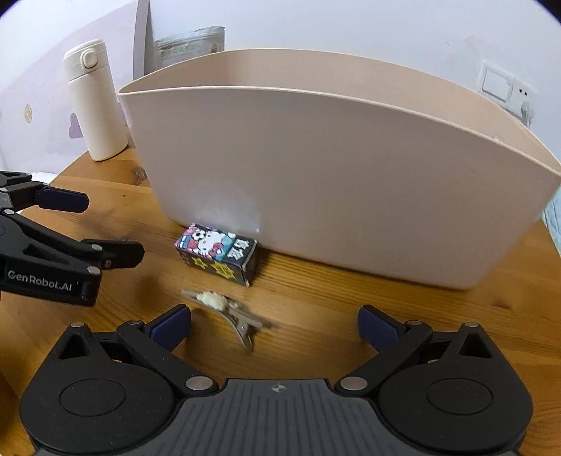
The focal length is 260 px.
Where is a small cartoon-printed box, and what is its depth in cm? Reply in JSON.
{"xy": [219, 253], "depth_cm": 15.9}
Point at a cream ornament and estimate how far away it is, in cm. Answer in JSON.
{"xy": [221, 306], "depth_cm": 13.8}
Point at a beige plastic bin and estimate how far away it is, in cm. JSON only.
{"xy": [333, 182], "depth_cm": 11.7}
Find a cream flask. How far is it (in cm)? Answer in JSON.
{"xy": [96, 102], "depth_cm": 24.1}
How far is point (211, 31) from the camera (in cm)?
30.5
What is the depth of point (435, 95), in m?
0.211
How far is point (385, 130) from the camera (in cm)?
8.7
